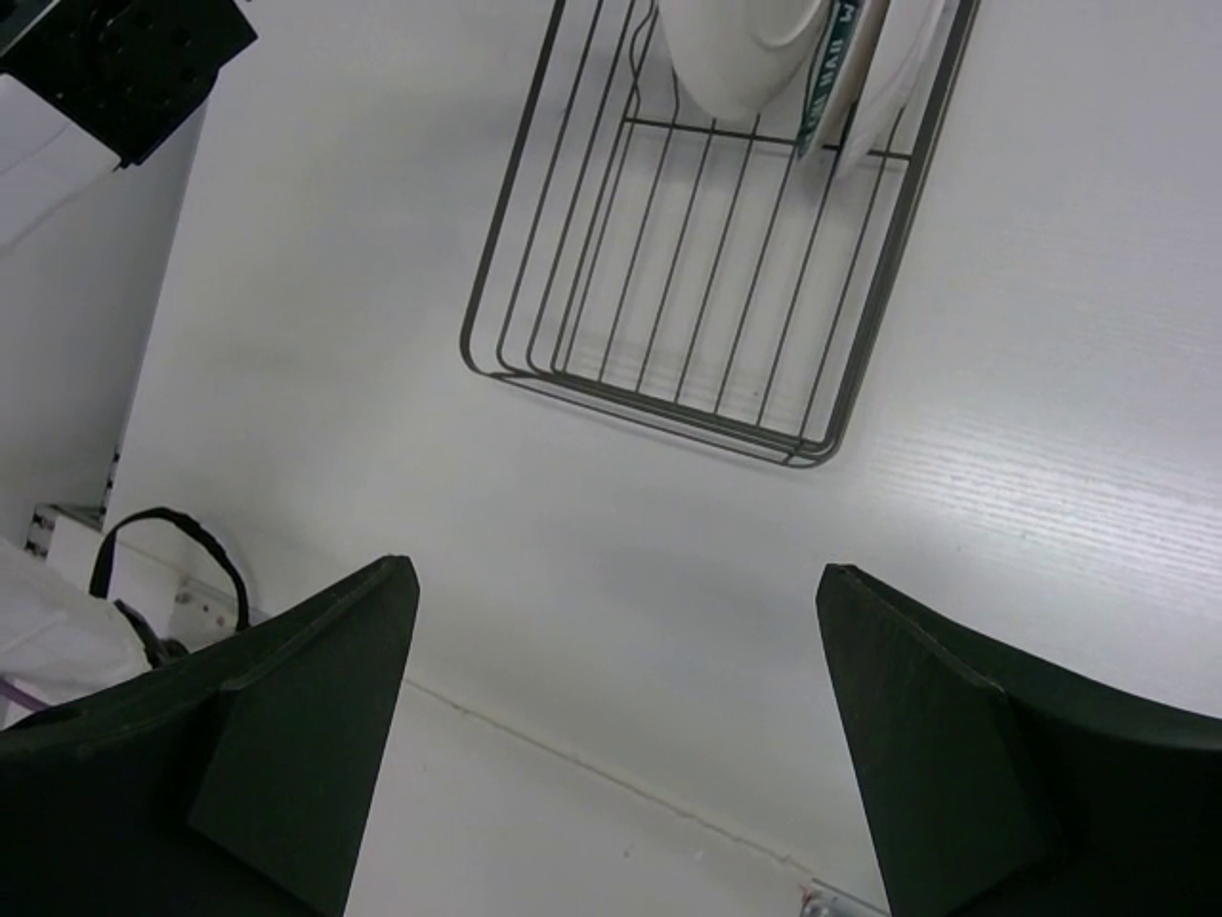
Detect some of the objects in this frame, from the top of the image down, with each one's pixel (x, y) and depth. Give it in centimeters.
white plate: [909, 27], 35.3 cm
white plate: [734, 58], 39.3 cm
black wire dish rack: [650, 260], 55.6 cm

